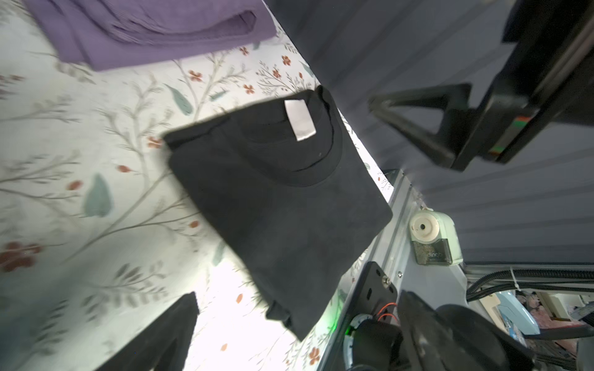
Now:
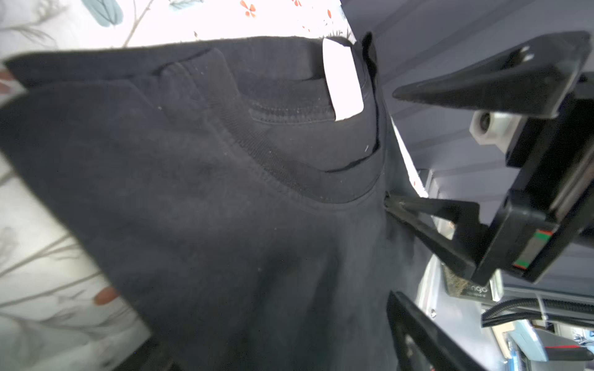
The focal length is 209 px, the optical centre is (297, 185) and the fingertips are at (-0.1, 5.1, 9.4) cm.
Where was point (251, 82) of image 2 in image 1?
[249, 129]
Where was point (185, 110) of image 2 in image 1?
[221, 146]
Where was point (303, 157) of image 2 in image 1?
[280, 164]
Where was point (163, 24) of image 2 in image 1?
[209, 108]
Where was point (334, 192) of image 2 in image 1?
[300, 182]
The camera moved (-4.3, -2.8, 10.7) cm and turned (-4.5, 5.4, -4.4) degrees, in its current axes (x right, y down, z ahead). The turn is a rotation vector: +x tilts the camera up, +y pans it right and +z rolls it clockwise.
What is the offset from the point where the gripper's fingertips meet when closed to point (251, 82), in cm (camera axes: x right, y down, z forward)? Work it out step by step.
Match in image 1: (249, 129)
Lens distortion: small, but non-square pixels can throw off triangulation
Estimated depth: about 10.9 cm
Right of the camera: about -2.4 cm
Down from the camera: about -5.0 cm
Offset = (right, down, depth) - fingertips = (-2.4, -5.0, 10.9) - (-0.1, 5.1, 9.4) = (-2.3, -10.1, 1.5) cm
Between the fingers? no
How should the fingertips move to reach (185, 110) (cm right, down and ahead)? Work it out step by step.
Match in image 1: (221, 146)
Lens distortion: small, but non-square pixels can throw off triangulation
Estimated depth: about 8.1 cm
Right of the camera: about -4.3 cm
Down from the camera: about -2.7 cm
Offset = (right, down, depth) - fingertips = (-4.3, -2.7, 8.1) - (-0.1, 5.1, 9.4) = (-4.2, -7.8, -1.3) cm
Between the fingers? no
